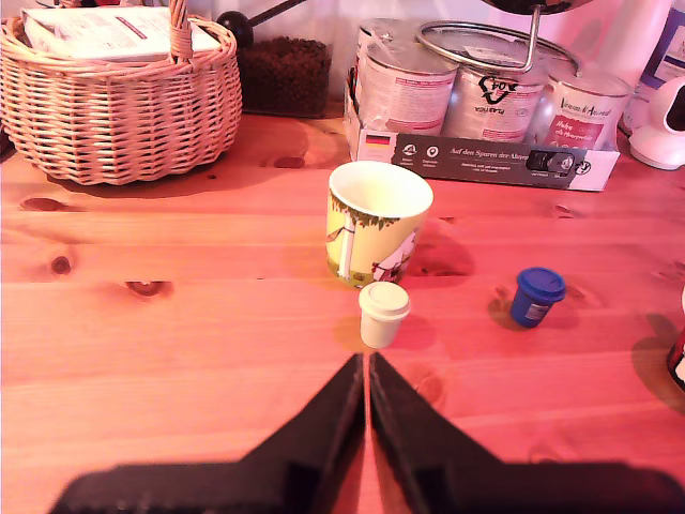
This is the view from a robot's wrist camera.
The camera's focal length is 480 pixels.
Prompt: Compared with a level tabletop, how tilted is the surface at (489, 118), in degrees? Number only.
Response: 89

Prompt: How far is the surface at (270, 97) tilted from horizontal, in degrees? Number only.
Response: 85

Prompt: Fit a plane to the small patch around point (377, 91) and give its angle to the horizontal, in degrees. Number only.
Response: 87

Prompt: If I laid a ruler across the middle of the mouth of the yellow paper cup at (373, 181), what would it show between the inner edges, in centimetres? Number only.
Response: 7

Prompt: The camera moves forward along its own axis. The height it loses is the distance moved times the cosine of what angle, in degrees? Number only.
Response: 50

